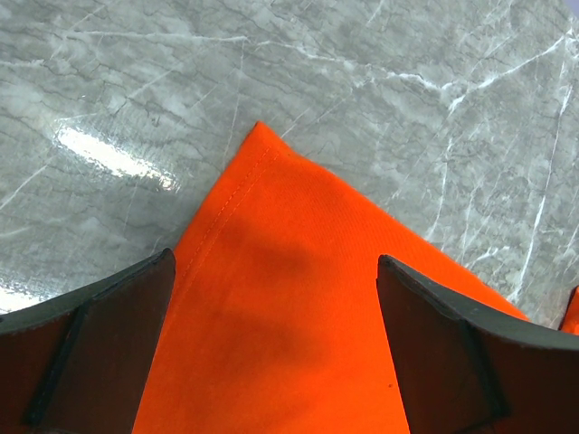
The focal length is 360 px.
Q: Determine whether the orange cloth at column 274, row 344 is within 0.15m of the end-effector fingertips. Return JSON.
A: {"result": true}
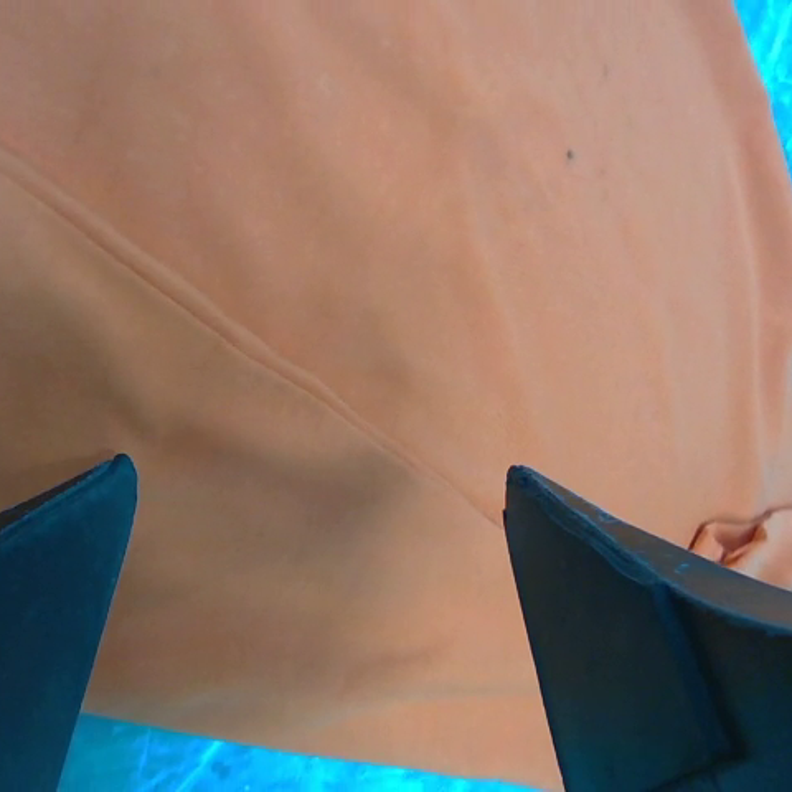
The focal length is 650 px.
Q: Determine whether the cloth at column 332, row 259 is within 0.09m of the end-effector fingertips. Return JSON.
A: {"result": true}
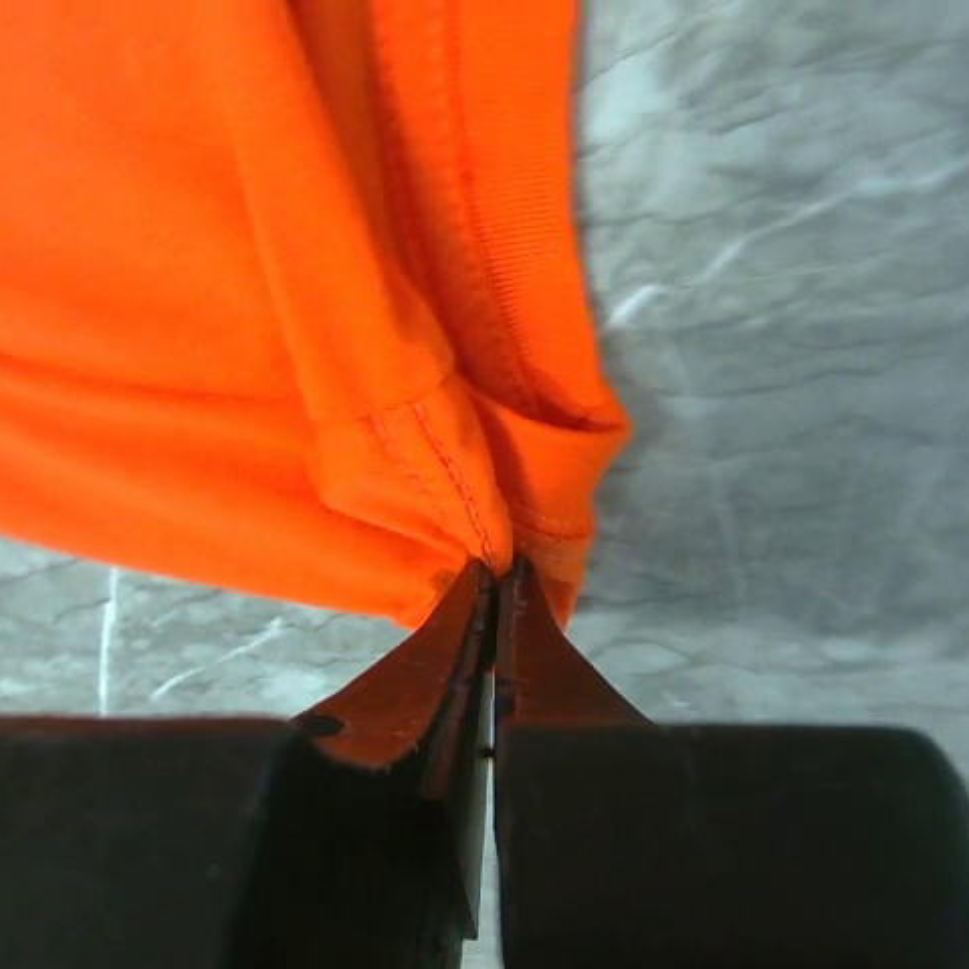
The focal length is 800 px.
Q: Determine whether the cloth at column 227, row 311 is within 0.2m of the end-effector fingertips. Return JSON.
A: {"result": true}
